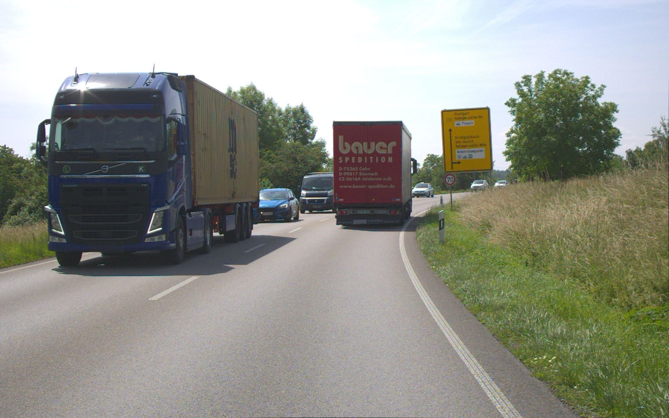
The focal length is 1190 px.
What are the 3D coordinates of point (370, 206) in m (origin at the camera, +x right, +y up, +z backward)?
(1.51, -0.04, -46.79)

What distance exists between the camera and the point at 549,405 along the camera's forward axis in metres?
8.45

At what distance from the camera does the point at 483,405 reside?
335 inches

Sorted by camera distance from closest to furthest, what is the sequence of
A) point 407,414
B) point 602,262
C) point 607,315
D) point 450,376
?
point 407,414
point 450,376
point 607,315
point 602,262

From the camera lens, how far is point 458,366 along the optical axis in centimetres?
1032

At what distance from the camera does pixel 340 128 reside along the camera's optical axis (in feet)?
140

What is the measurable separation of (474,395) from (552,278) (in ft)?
30.9

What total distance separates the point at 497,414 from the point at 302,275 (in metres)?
12.9

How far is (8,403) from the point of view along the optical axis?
841 centimetres

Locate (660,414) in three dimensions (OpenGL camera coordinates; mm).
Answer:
(2085, -1326, -7592)

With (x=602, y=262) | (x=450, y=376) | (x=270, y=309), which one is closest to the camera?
(x=450, y=376)

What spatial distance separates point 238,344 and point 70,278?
9.13 m

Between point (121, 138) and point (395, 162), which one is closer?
point (121, 138)

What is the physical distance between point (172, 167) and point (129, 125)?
4.16ft

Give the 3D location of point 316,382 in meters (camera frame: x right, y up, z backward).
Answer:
(-0.12, -1.38, -9.31)

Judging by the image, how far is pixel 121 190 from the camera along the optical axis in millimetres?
23850

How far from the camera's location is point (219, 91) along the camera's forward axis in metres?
28.8

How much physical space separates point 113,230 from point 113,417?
16247mm

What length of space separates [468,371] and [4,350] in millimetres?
4439

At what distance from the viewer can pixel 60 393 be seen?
8846 millimetres

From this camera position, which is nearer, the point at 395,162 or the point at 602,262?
the point at 602,262

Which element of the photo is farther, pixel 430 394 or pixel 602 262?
pixel 602 262

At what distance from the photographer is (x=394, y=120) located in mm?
43004
